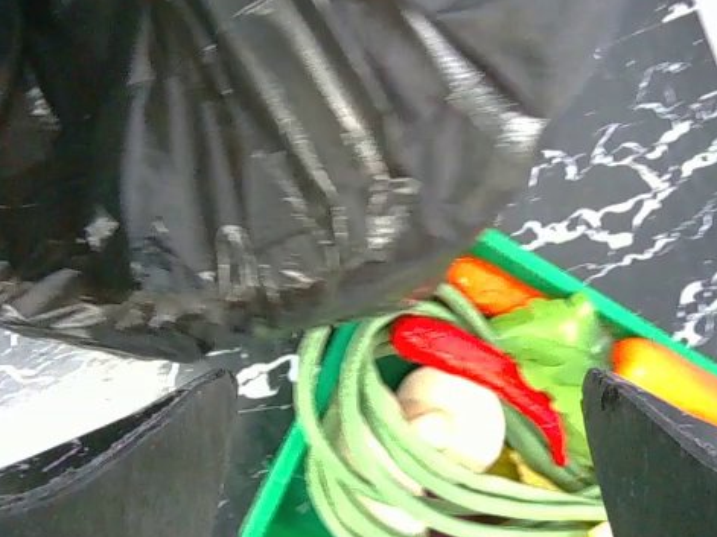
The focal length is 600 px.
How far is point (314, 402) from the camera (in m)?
0.332
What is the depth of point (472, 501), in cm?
34.9
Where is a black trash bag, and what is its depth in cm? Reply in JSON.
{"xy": [201, 142], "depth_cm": 13.4}
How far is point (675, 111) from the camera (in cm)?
53.3
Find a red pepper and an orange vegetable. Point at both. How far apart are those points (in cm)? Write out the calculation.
Red pepper: pixel (434, 343), depth: about 38.1 cm
Orange vegetable: pixel (653, 368), depth: about 42.0 cm
Difference across the image: about 15.7 cm
Depth difference = 42.0 - 38.1 = 3.9 cm
Straight-line distance = sqrt(difference across the image^2 + depth difference^2) = sqrt(15.7^2 + 3.9^2) = 16.2 cm
